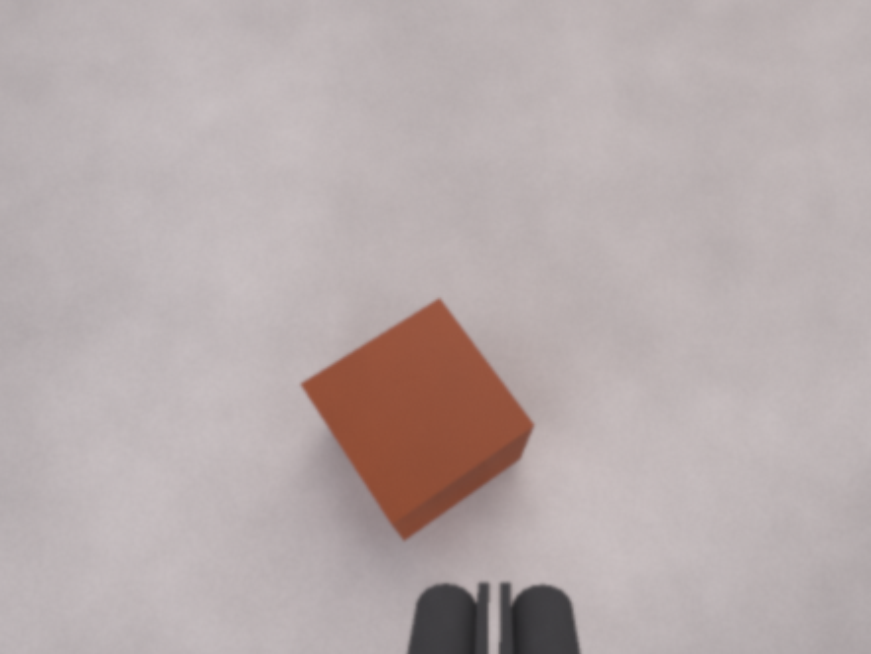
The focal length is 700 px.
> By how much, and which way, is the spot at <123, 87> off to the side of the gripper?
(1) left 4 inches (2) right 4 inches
1
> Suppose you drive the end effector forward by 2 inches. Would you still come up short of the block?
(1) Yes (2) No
2
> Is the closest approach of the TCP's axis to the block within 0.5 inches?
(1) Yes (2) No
2
